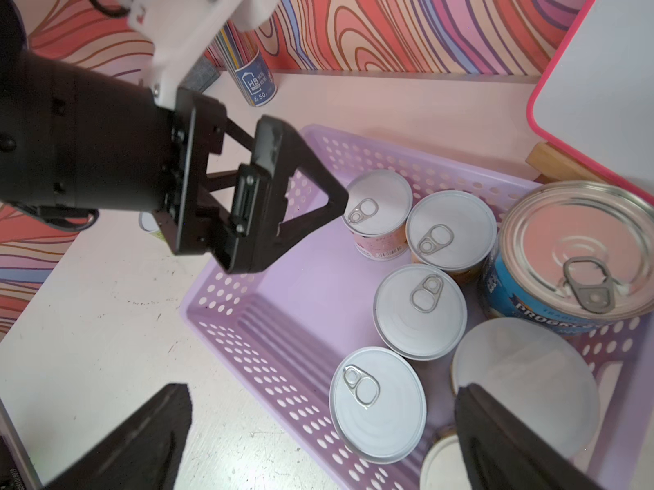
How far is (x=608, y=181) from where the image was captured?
232 millimetres

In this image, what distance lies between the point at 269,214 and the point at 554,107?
285mm

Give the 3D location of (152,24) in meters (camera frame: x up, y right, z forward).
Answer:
(0.087, -0.074, 0.116)

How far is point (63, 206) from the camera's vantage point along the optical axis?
0.124 m

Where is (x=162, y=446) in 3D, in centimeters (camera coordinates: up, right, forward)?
(-5.5, -4.8, 8.0)

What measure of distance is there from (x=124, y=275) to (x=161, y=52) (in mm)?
459

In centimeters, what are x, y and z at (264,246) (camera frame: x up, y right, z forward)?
(-0.1, -3.2, 13.8)

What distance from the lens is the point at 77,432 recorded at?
37.2cm

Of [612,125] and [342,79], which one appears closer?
[612,125]

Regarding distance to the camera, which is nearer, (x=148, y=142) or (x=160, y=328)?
(x=148, y=142)

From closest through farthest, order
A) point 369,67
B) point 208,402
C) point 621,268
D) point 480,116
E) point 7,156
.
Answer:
point 7,156 → point 621,268 → point 208,402 → point 480,116 → point 369,67

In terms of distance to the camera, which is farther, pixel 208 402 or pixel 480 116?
pixel 480 116

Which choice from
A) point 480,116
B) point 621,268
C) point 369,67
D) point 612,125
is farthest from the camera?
point 369,67

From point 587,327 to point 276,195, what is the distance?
20.5 cm

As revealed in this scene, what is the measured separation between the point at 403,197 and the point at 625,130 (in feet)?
0.577

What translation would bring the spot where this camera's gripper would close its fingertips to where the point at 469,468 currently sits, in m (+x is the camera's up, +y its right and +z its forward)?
(-0.017, 0.045, -0.007)

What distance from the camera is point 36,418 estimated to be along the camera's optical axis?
0.406 m

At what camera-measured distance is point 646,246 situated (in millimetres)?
160

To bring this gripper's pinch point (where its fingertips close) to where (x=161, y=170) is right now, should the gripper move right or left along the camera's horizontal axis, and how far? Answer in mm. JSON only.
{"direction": "left", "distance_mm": 81}

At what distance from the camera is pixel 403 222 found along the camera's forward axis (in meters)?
0.272

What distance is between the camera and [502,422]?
74 millimetres

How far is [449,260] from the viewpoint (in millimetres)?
242

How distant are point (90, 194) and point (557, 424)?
27.1 cm

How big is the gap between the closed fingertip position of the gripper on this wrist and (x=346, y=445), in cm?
15.2

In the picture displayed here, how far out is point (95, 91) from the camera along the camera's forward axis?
4.55 inches

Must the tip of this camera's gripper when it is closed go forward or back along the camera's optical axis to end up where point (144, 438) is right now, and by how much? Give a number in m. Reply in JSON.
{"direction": "back", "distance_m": 0.023}

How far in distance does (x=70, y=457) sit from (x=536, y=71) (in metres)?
0.785
